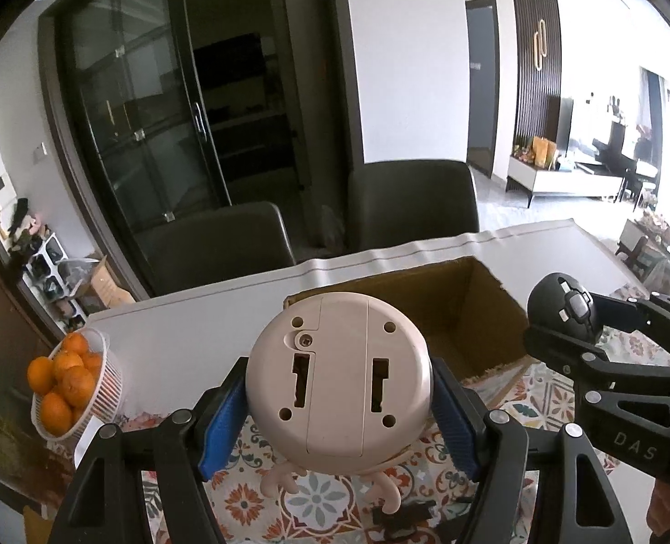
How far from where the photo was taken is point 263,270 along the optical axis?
2.035ft

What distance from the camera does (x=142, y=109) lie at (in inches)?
38.54

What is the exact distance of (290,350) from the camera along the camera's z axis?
9.5 centimetres

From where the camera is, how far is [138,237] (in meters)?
1.398

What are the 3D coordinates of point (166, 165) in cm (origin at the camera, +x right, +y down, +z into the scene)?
(-87.7, -56.9, 120.5)

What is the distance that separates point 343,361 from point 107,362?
1.652ft

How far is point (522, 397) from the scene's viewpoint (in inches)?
12.04

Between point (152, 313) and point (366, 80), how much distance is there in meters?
1.220

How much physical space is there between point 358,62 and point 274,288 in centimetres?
108.5

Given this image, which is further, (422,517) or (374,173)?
(374,173)

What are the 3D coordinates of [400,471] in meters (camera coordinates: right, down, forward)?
(0.078, 0.237, 0.267)

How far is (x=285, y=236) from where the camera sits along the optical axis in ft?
2.002

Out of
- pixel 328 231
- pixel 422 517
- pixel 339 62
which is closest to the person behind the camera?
pixel 422 517

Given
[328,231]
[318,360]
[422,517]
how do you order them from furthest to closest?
[328,231] > [422,517] > [318,360]

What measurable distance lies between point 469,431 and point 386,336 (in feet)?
0.145

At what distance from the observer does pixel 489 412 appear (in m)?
0.071

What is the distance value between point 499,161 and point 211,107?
306.8cm

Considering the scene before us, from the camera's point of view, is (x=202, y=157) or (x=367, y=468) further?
(x=202, y=157)

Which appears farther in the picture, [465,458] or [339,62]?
[339,62]

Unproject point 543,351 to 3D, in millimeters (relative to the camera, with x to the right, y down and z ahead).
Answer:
(112, 41, 116)

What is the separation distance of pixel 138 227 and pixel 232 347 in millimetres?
1419

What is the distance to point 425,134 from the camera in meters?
1.270

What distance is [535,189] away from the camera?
6.512 ft
